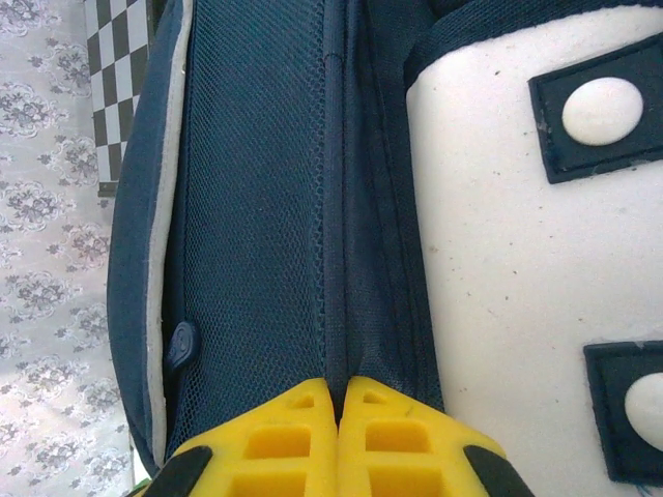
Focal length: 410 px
How far are the spot at pixel 258,335 and the spot at pixel 74,419 from each other? I need it in cm.

roughly 61.0 cm

Depth of the spot at pixel 324,134 from the viewer? I need it in cm.

roughly 10.3 cm

From where this photo was taken, how far away is the spot at pixel 87,447? I need it in cm.

roughly 58.7 cm

99 cm: is the spot at pixel 112,165 farther than that from the camera? True or false?

false

Work out how far the spot at pixel 74,419 is from the camera's viewpoint. I need it in cm.

roughly 56.7 cm

Which is nearest the camera out of the spot at pixel 31,341 and the spot at pixel 235,42?

the spot at pixel 235,42

If you measured straight from the spot at pixel 31,341 to the spot at pixel 235,42 with a ruler, what would you get? I need it in cm.

roughly 56.2 cm

